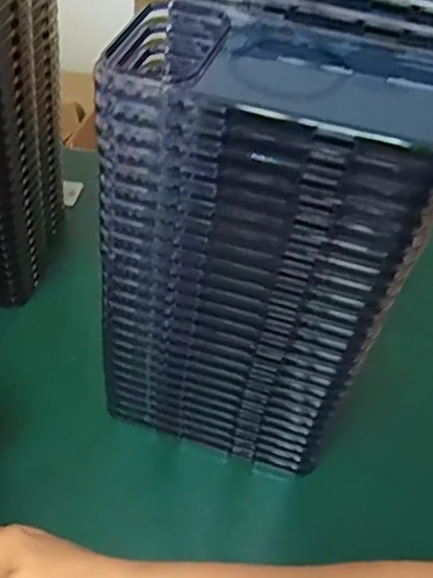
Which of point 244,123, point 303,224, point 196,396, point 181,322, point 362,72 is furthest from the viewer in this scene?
point 196,396

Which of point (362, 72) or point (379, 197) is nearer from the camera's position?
point (379, 197)

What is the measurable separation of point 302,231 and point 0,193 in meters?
0.266

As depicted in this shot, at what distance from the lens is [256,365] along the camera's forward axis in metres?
0.396

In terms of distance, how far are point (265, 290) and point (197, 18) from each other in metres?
0.146

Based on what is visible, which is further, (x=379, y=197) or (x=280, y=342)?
(x=280, y=342)

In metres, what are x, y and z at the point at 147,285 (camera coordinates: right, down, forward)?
(-0.041, -0.002, 0.378)

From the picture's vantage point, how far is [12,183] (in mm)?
484

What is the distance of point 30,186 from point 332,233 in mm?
295

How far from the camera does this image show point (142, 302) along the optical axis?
1.278ft

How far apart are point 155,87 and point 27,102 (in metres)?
0.214

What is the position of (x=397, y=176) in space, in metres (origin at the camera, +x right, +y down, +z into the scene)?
(0.075, -0.046, 0.281)

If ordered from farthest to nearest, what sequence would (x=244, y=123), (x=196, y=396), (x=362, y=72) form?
(x=196, y=396)
(x=362, y=72)
(x=244, y=123)

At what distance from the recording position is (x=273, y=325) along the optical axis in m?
0.368

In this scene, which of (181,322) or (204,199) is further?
(181,322)

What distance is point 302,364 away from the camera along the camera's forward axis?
0.385 m

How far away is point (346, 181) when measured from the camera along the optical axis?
0.289 metres

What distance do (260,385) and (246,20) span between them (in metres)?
0.209

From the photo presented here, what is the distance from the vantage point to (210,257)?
0.346 metres

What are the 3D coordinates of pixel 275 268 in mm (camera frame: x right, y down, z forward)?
(30, -10, 337)

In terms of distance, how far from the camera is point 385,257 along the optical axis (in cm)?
31.5

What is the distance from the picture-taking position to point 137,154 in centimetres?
31.8

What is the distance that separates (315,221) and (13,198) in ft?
0.926
